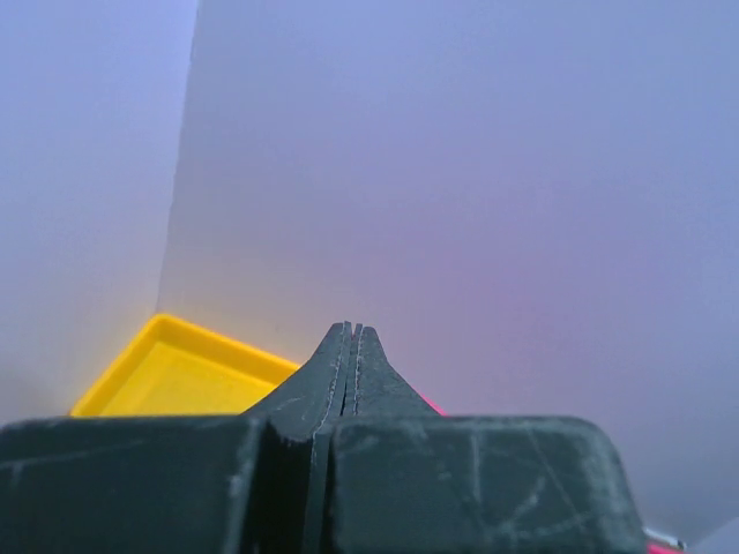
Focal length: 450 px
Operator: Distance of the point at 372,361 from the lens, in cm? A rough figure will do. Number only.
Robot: 11
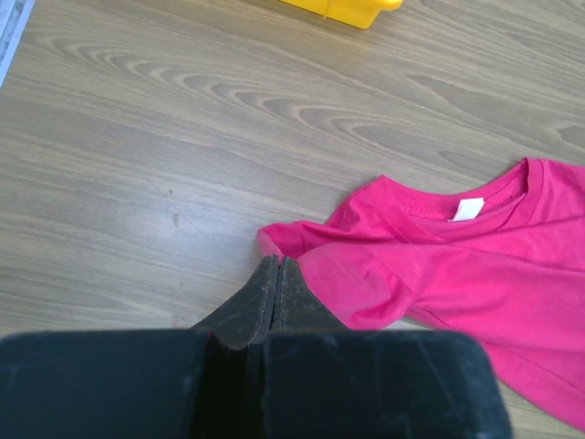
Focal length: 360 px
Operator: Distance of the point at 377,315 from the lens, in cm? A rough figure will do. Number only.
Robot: 30
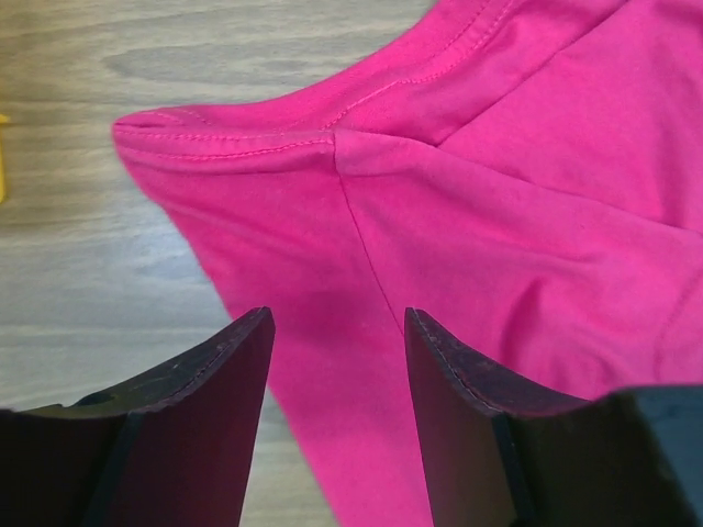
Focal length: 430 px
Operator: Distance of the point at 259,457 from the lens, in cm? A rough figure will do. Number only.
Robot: 21
